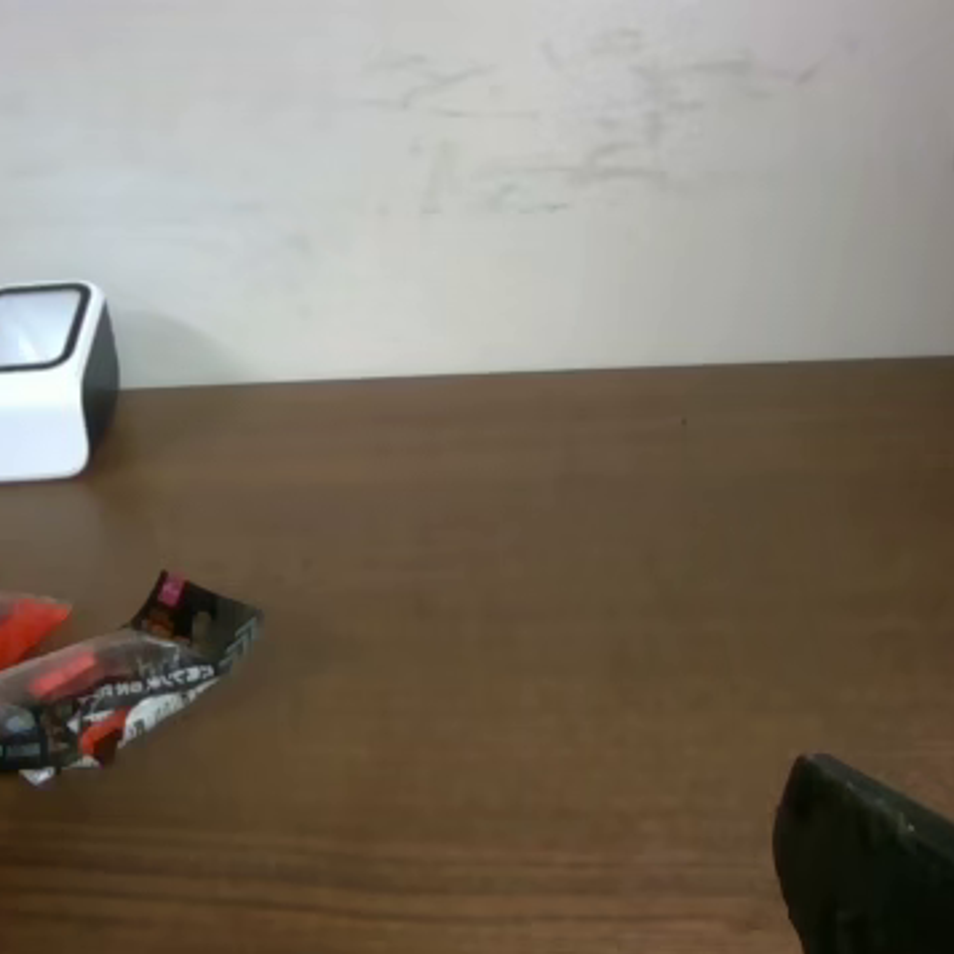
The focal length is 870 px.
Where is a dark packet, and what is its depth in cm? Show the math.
Position in the image: (49, 720)
Opposite edges: (71, 648), (128, 742)
Apparent span = √((128 − 71)² + (742 − 648)²) = 110 px
Physical span ≈ 4.3 cm
Depth = focal length × physical span ÷ apparent span = 870 × 4.3 ÷ 110 = 34.0 cm
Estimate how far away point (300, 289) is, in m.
0.603
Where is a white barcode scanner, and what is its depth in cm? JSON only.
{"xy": [25, 402], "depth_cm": 50.4}
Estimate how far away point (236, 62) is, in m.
0.532
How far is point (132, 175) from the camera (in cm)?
57.3
